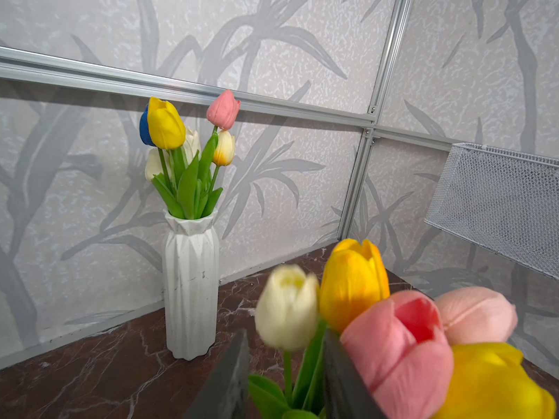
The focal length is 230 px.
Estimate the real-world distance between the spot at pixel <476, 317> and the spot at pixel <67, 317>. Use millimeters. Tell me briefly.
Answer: Approximately 574 mm.
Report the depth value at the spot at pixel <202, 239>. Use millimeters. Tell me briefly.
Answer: Depth: 330 mm.
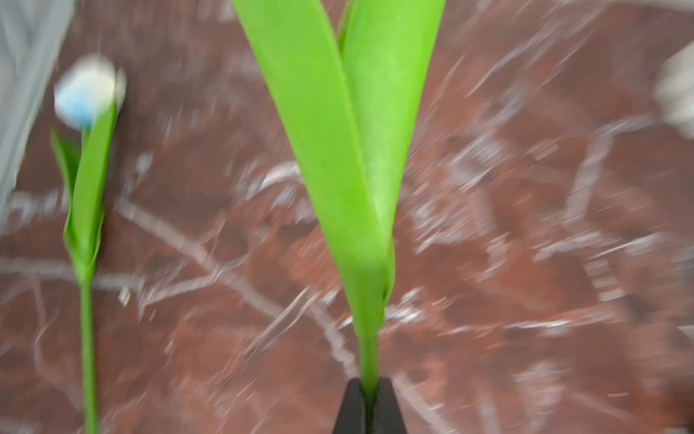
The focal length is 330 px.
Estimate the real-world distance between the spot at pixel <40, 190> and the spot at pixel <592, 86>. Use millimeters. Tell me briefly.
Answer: Approximately 447 mm.
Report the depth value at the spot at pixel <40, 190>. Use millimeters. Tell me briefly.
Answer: Depth: 263 mm.
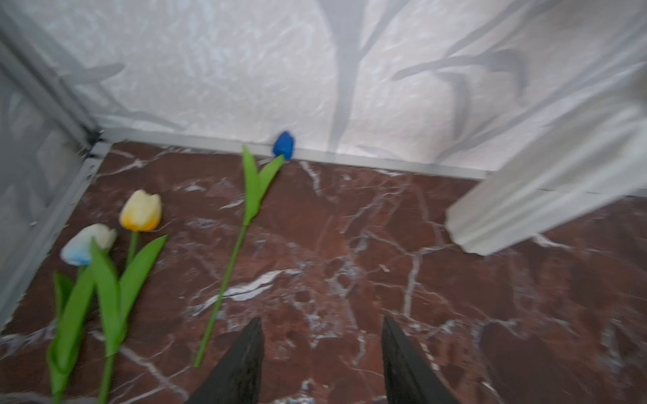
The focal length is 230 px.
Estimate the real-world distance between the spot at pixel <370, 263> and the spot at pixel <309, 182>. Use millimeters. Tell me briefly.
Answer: Approximately 143 mm.
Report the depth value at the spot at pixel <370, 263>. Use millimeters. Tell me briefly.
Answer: Depth: 306 mm.
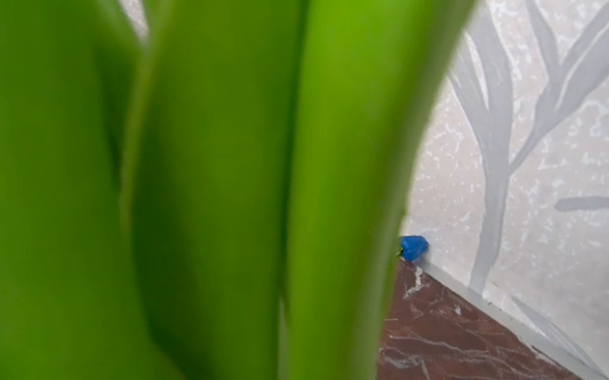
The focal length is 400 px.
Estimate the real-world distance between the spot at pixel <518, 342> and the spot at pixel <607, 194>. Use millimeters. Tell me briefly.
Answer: Approximately 160 mm.
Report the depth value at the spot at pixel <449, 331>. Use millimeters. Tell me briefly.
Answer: Depth: 457 mm.
